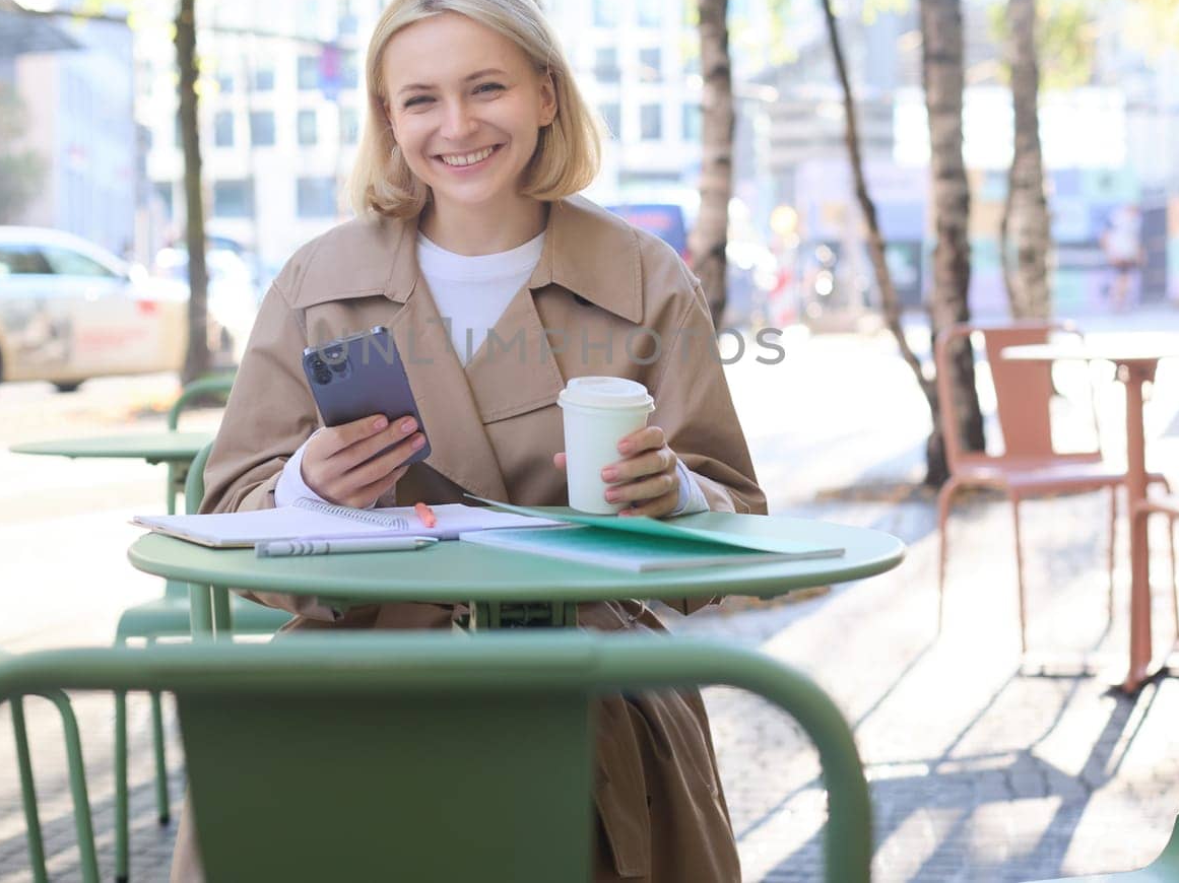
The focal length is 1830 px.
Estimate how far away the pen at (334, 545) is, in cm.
216.2
